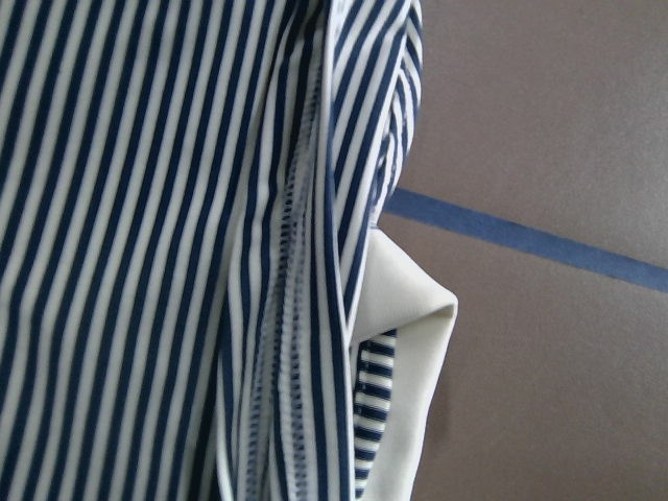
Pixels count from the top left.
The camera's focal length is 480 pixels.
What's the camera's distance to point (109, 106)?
13.9 cm
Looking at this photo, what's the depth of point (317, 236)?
14.1 cm
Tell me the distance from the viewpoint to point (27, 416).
13.0 cm
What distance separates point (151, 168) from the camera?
14.2 cm
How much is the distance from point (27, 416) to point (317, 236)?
9.3 cm
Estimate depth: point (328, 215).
14.2 cm
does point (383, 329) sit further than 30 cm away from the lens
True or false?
false
